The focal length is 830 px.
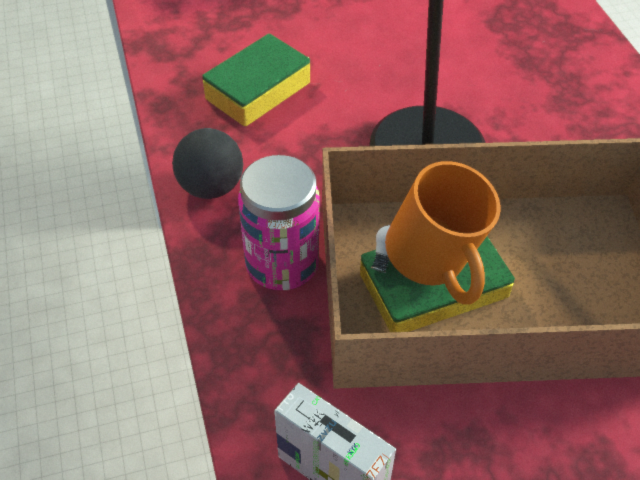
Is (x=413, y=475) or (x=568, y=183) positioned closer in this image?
(x=413, y=475)

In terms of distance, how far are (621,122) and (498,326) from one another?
303mm

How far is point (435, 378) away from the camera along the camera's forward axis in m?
0.667

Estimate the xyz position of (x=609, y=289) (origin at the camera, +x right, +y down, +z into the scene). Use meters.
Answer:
(0.256, 0.044, 0.731)

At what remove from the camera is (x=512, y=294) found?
727mm

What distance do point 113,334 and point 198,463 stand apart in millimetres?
284

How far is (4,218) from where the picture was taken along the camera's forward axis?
5.139ft

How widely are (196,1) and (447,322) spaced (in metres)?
0.526

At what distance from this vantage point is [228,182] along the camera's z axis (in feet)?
2.511

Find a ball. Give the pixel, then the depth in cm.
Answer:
[207, 163], 74.9 cm

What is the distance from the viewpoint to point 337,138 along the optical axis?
2.793 feet

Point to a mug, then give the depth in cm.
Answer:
(436, 245), 62.7 cm

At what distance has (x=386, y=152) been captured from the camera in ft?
2.427

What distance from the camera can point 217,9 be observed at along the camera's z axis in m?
0.986

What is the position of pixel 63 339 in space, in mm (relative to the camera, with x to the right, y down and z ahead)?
(-435, 169, 1401)

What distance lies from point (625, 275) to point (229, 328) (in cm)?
35.6

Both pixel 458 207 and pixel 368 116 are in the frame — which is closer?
pixel 458 207

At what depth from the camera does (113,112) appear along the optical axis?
1749 millimetres

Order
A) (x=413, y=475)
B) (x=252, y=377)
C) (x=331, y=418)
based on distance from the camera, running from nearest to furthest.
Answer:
(x=331, y=418), (x=413, y=475), (x=252, y=377)
